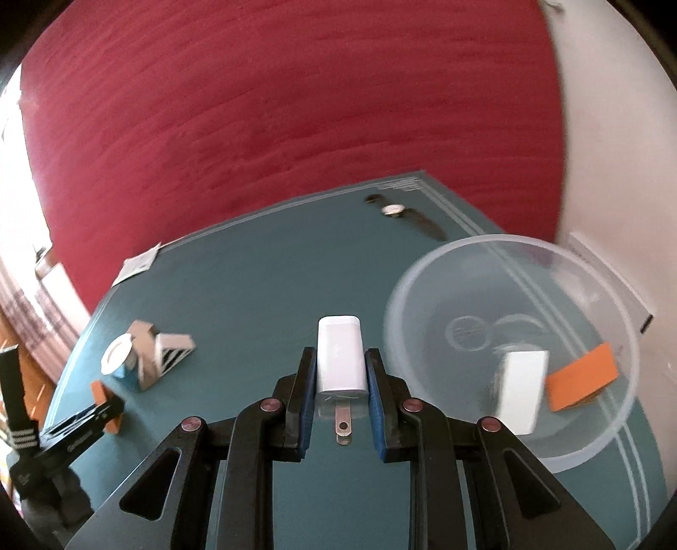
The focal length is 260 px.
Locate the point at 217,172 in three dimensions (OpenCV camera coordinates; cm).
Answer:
(-26.7, -24.9, 48.2)

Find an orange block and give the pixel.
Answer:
(582, 383)

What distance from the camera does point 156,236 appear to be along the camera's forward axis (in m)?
0.536

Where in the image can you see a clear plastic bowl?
(423, 279)

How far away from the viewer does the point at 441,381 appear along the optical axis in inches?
6.81

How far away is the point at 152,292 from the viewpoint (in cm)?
37.8

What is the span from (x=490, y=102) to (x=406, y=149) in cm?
25.4

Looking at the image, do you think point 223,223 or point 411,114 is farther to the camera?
point 223,223

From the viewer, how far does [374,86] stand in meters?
0.404

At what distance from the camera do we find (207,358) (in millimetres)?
239

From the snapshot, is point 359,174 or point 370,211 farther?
point 359,174

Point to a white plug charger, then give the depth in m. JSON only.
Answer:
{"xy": [339, 353], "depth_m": 0.108}

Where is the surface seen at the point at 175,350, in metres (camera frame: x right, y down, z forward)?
(-0.177, 0.067, 0.235)

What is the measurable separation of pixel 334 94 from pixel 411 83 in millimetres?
161

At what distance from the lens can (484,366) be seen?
0.173 m

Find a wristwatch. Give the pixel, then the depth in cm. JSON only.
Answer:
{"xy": [398, 210], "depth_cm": 37.3}

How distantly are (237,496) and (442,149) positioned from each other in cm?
61.9

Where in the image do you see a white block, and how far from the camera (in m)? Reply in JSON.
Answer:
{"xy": [521, 389], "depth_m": 0.126}

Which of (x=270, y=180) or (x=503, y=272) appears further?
(x=270, y=180)

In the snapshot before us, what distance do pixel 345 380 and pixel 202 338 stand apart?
0.230 metres

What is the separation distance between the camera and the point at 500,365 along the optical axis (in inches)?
6.64

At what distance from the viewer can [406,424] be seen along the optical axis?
2.77 inches
